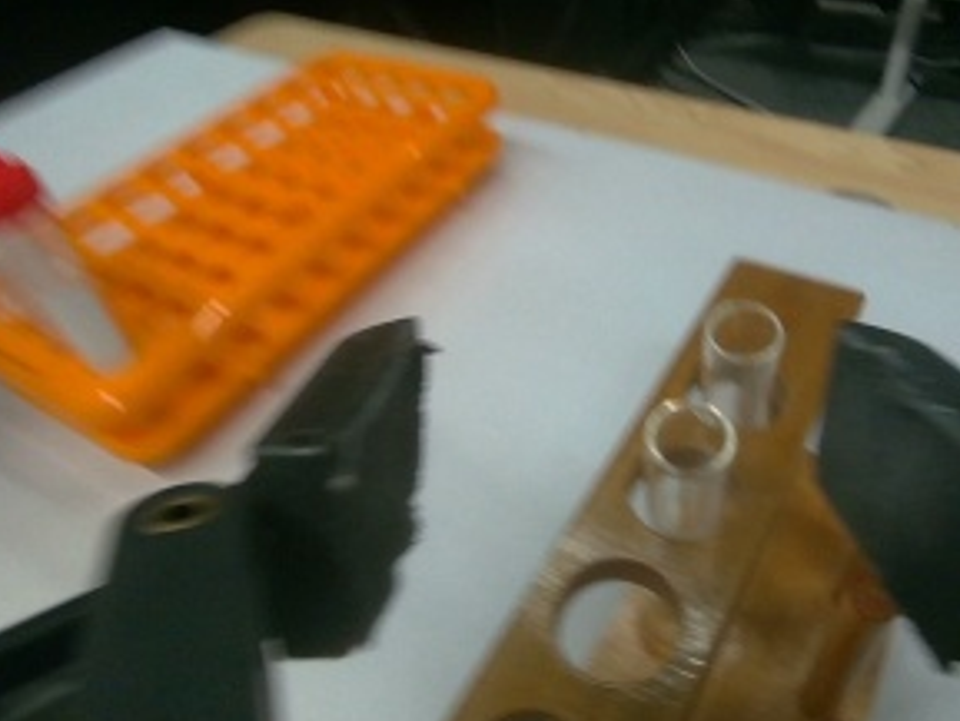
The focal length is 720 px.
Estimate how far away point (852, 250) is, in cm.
32.3
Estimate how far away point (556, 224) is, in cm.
35.6
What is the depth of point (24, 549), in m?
0.250
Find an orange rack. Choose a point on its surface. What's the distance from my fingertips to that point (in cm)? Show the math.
Where the fingertips would meet: pixel (607, 377), depth ~ 11.2 cm
Orange rack: pixel (240, 234), depth ~ 29.3 cm
Forward = object depth - fingertip depth = 29.3 - 11.2 = 18.1 cm
Right of the fingertips ~ -13.5 cm
Down from the fingertips ~ -4.7 cm
Total distance = sqrt(forward**2 + right**2 + down**2) = sqrt(18.1**2 + (-13.5)**2 + (-4.7)**2) = 23.1 cm
